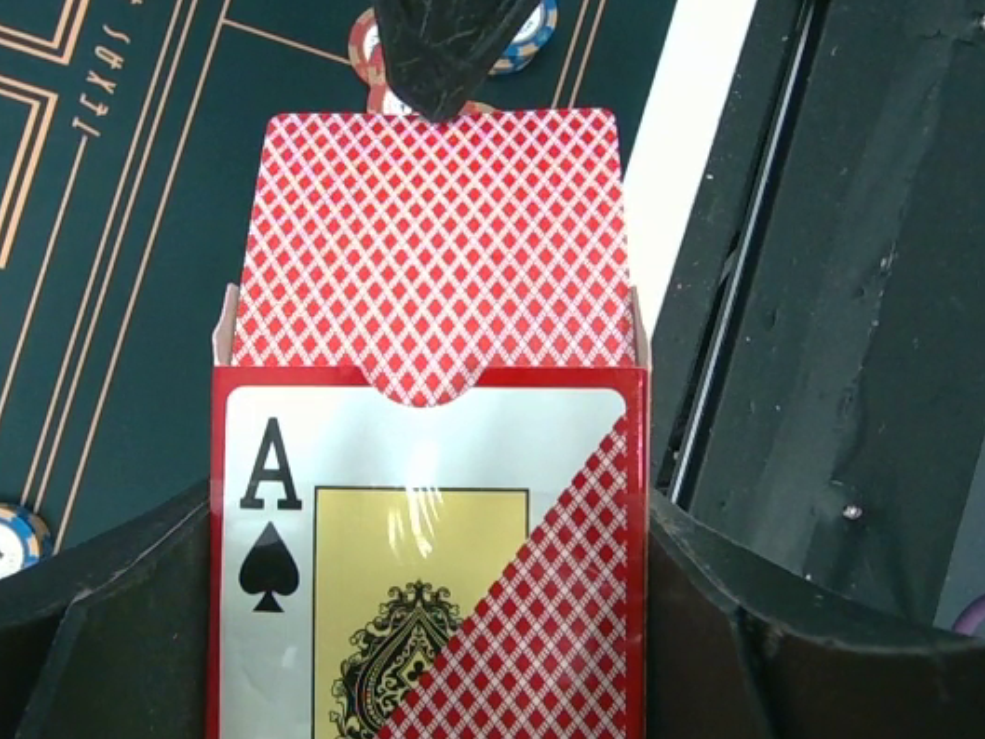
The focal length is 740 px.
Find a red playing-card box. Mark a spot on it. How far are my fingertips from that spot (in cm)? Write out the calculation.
Where the fingertips would meet: at (435, 476), depth ~ 14.9 cm
Red playing-card box: at (432, 335), depth ~ 10.9 cm
Forward = object depth - fingertip depth = 10.9 - 14.9 = -4.0 cm
Right of the fingertips ~ 0.1 cm
Down from the fingertips ~ -2.5 cm
Total distance = sqrt(forward**2 + right**2 + down**2) = sqrt((-4.0)**2 + 0.1**2 + (-2.5)**2) = 4.7 cm
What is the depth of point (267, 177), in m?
0.118
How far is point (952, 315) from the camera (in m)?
0.346
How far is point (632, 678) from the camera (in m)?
0.104
